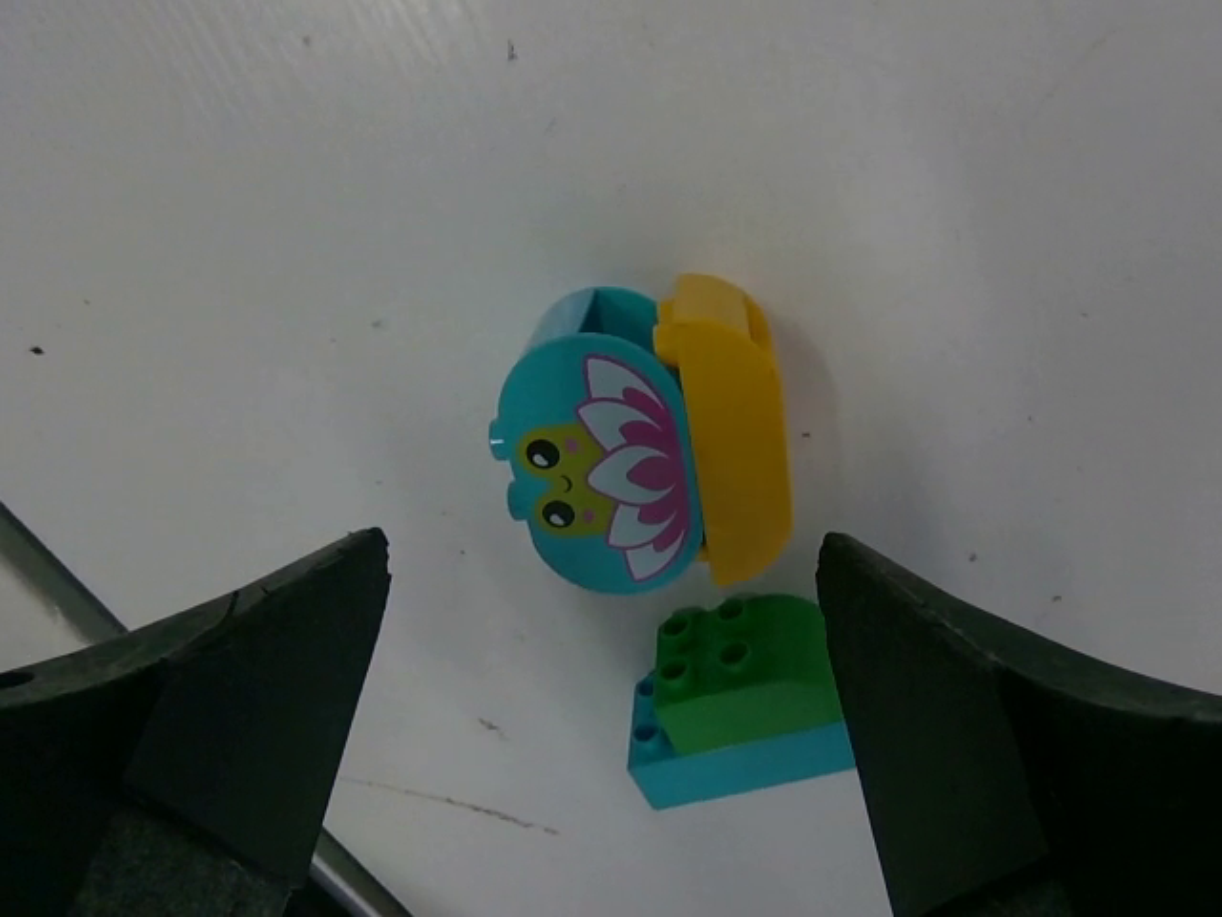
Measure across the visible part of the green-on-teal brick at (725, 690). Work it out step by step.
Real size ≈ 4.9 cm
Edge pixels: (708, 608), (747, 791)
Size in pixels = √((747 − 708)² + (791 − 608)²) = 187 px
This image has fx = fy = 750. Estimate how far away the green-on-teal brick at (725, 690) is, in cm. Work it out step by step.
Depth = focal length × real size ÷ size in pixels = 750 × 4.9 ÷ 187 = 19.7 cm
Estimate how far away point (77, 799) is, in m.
0.067
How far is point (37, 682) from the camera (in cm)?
7.5
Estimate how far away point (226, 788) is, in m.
0.092
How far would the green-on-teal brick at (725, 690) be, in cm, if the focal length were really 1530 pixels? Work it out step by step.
Depth = focal length × real size ÷ size in pixels = 1530 × 4.9 ÷ 187 = 40.1 cm
